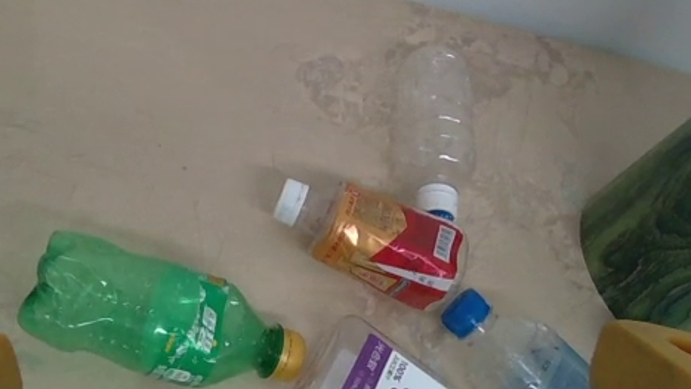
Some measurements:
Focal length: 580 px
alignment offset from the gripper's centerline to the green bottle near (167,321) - 6.8cm to the left and 14.4cm down
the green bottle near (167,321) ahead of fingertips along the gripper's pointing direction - 15.8cm
